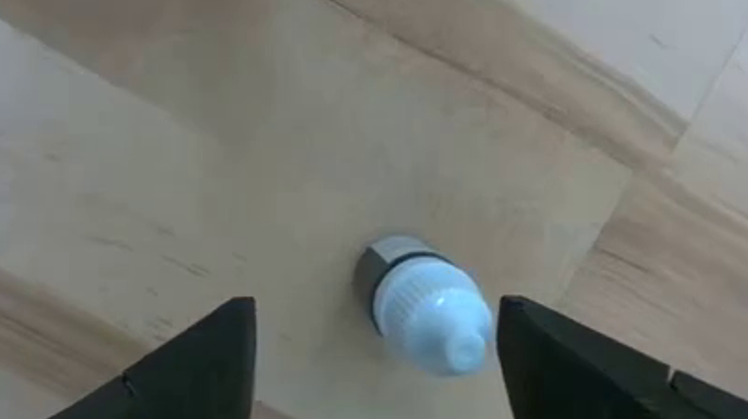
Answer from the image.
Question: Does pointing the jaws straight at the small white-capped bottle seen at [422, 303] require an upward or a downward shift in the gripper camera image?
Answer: up

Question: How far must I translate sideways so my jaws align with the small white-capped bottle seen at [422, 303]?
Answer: right by 0.004m

